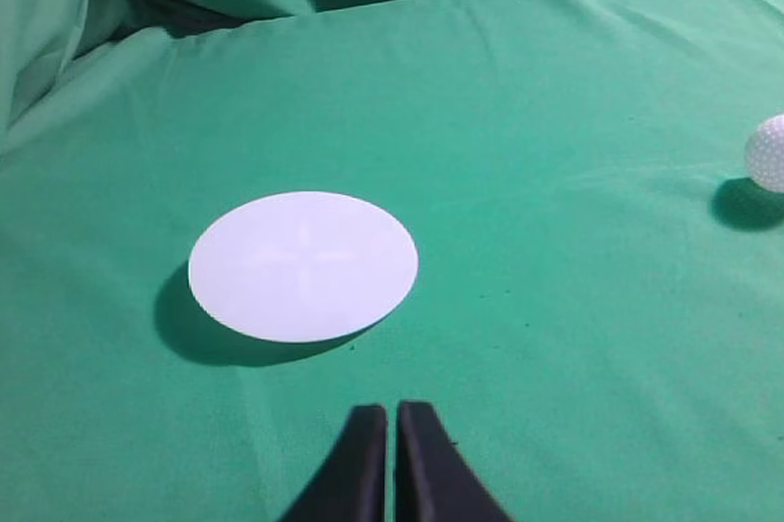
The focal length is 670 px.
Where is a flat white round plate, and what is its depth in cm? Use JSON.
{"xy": [305, 264], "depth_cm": 35.0}
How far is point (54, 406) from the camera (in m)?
0.306
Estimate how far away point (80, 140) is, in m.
0.510
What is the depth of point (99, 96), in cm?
56.7
